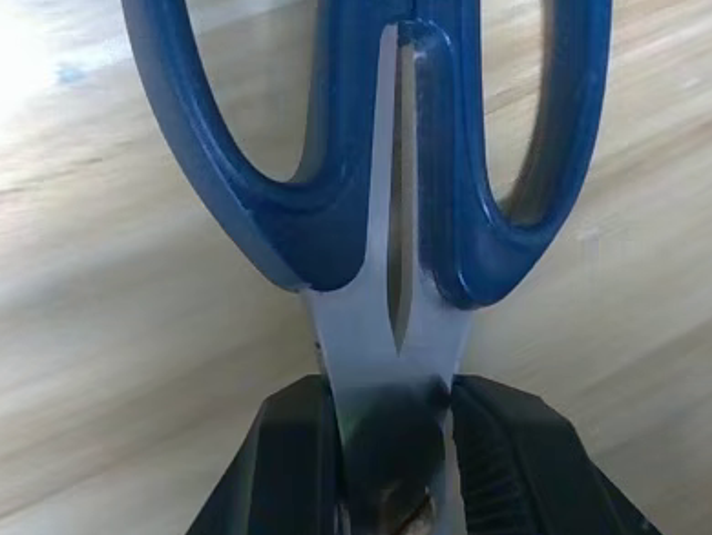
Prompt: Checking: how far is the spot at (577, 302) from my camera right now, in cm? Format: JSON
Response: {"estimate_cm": 12}

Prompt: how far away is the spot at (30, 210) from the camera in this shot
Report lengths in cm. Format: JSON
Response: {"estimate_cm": 10}

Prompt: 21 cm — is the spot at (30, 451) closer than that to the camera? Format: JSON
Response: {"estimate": true}

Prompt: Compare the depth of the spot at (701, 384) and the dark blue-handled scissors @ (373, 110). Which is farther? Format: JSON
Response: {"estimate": "spot at (701, 384)"}

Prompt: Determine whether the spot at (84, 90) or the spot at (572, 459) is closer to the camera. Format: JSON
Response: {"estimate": "spot at (572, 459)"}

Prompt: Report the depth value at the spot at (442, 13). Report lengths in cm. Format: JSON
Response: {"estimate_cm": 9}

